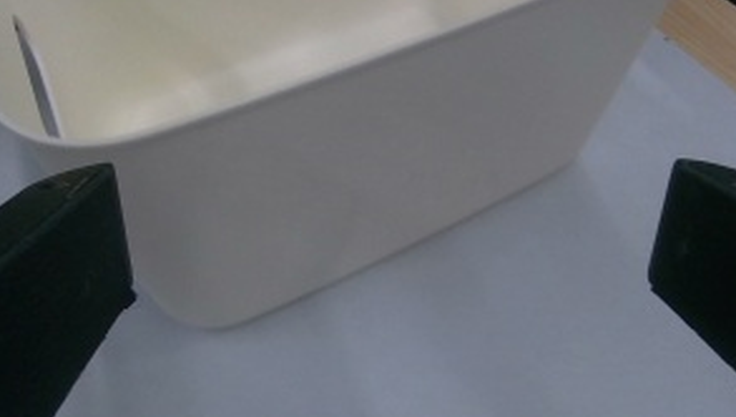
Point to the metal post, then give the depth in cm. Can't see any metal post.
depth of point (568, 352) 25.2 cm.
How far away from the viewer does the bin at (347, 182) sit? 19.1 cm.
